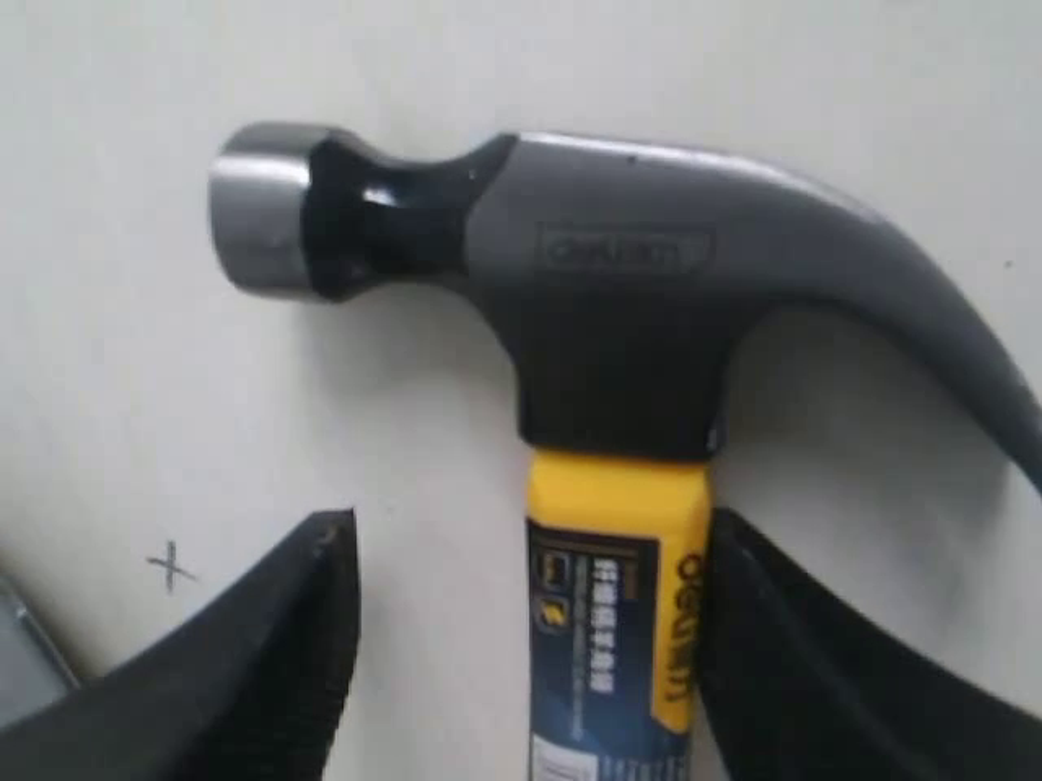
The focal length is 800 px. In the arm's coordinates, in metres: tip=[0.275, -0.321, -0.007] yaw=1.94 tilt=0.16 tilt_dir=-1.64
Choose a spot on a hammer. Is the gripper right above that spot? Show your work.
Hammer: at (621, 264)
Going straight down, the gripper lands at: (529, 567)
Gap right in the image: about 0.012 m
Gap up in the image: about 0.049 m
Image right, in the arm's axes = (cos(yaw), sin(yaw)) = (cos(1.94), sin(1.94)) = (-0.361, 0.933)
Image up, in the arm's axes = (-sin(yaw), cos(yaw)) = (-0.933, -0.361)
Move = gap right * image right + gap up * image up = 0.012 * (-0.361, 0.933) + 0.049 * (-0.933, -0.361) = (-0.050, -0.006) m
Target = tip + move = (0.275, -0.321) + (-0.050, -0.006) = (0.225, -0.327) m
Length of the move = sqrt((-0.050)^2 + (-0.006)^2) = 0.050 m
Lined up (within 0.02 m)? 0.050 >= 0.02, so no
